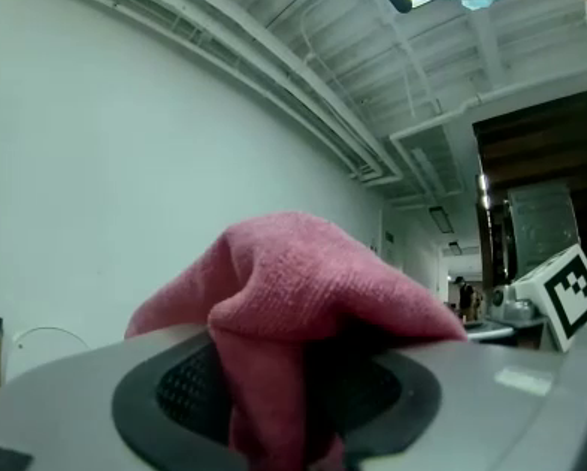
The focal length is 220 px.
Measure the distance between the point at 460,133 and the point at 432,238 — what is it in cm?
325.3

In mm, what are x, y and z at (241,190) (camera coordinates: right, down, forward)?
(-339, -291, 1422)

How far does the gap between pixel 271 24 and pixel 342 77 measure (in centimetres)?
71.1

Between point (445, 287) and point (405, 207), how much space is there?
345.4 centimetres

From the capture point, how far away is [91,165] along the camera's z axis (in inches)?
31.41

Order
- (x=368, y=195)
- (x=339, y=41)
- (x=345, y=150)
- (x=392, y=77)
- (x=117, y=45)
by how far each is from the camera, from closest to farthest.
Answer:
(x=117, y=45) → (x=339, y=41) → (x=392, y=77) → (x=345, y=150) → (x=368, y=195)

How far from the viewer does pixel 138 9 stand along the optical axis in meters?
0.822

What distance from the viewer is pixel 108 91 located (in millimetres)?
819

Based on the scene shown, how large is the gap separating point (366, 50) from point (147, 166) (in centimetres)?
171.8

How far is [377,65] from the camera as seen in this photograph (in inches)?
56.41

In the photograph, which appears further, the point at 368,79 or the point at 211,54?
the point at 368,79

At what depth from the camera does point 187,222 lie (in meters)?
1.157

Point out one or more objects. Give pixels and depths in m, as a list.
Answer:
- cloth [294, 286]: 0.074 m

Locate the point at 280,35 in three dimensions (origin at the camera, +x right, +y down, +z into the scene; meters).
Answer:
(-0.058, -1.463, 1.281)

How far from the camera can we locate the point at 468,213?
9.944 feet

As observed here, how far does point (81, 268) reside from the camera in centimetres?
76.8

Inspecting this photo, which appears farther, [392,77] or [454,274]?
[454,274]

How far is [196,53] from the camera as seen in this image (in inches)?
46.99
